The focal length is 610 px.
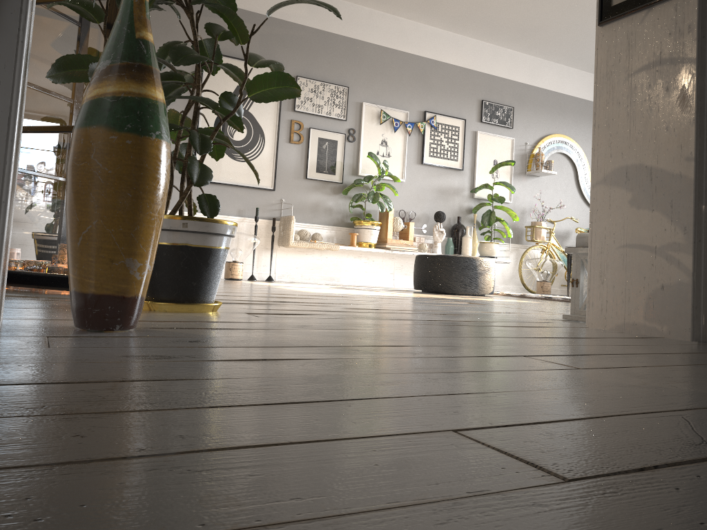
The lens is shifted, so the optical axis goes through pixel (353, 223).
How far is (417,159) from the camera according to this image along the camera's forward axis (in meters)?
6.85

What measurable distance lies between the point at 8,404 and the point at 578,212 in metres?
8.10

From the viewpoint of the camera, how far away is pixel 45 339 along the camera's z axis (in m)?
1.14

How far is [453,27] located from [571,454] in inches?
273

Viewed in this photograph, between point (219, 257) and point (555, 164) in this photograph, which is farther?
point (555, 164)

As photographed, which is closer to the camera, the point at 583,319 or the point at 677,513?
the point at 677,513

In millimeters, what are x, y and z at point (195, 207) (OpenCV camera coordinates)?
(-554, -56, 2136)

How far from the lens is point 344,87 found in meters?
6.42

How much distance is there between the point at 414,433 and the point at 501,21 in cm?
679

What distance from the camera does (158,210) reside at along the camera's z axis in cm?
134

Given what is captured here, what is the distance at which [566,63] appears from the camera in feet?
26.0

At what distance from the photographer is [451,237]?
6941 millimetres

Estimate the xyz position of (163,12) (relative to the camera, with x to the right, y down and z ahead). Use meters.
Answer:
(-1.73, -1.93, 5.59)

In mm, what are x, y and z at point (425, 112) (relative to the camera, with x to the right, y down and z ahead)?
(814, -1254, 6891)

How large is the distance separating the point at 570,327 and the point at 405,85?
16.2 feet

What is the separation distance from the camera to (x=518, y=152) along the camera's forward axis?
757 centimetres

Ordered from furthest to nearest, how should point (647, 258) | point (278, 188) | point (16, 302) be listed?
point (278, 188) → point (647, 258) → point (16, 302)

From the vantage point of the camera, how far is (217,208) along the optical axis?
1941mm

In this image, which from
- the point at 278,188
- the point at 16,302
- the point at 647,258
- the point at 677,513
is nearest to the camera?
the point at 677,513

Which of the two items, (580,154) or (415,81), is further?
(580,154)

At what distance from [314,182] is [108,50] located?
491 centimetres

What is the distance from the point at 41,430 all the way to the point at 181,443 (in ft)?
0.43

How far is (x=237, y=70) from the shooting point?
2.16 meters
